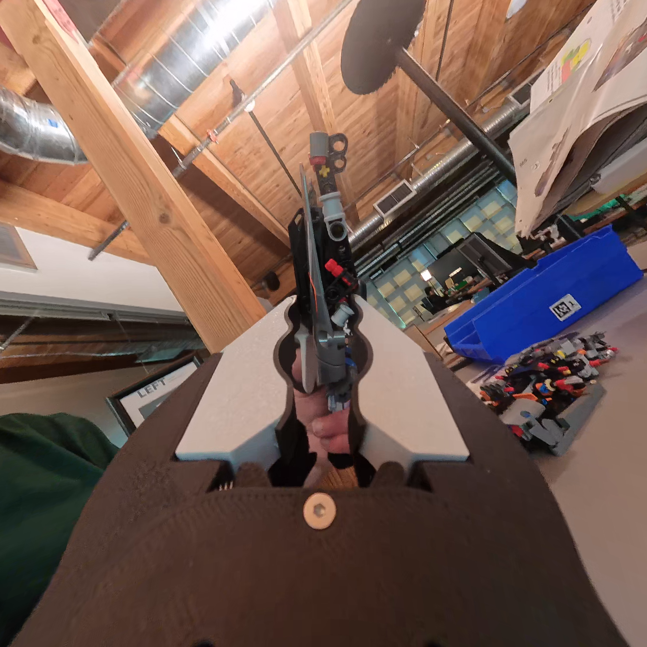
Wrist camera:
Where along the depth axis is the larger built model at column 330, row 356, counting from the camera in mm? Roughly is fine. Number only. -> 140
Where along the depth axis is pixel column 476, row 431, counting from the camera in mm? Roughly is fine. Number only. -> 68
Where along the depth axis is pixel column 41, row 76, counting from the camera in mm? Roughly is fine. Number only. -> 1033
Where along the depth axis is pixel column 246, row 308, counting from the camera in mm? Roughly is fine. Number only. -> 840
